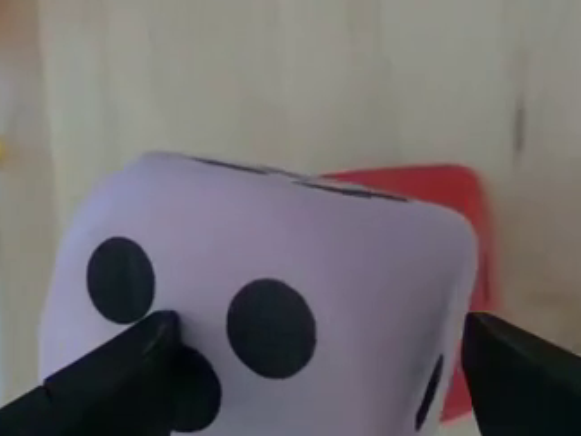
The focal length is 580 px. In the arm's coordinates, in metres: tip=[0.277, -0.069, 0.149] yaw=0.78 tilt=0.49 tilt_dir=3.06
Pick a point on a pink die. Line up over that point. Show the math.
Pink die: pixel (260, 365)
Spot straight below the gripper: (314, 339)
Error right in the picture ≈ -0.008 m
Error up in the picture ≈ -0.004 m
Picture right, in the arm's axes = (cos(yaw), sin(yaw)) = (cos(0.78), sin(0.78)) = (0.711, 0.703)
Picture up, in the arm's axes = (-sin(yaw), cos(yaw)) = (-0.703, 0.711)
Move = error right * picture right + error up * picture up = -0.008 * (0.711, 0.703) + (-0.004) * (-0.703, 0.711) = (-0.003, -0.008) m
Goal = tip + move = (0.277, -0.069) + (-0.003, -0.008) = (0.274, -0.077) m
Distance to move = sqrt((-0.003)^2 + (-0.008)^2) = 0.009 m
Lined up before the move (within 0.02 m)? 0.009 < 0.02, so yes
